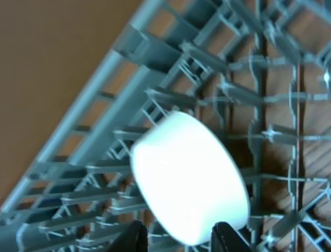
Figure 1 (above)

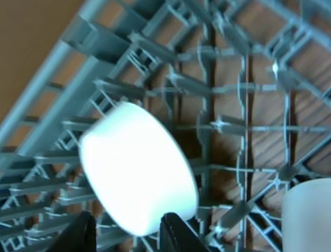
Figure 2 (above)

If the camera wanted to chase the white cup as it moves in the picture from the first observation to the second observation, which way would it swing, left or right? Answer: Left
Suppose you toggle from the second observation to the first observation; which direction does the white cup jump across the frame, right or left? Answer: Right
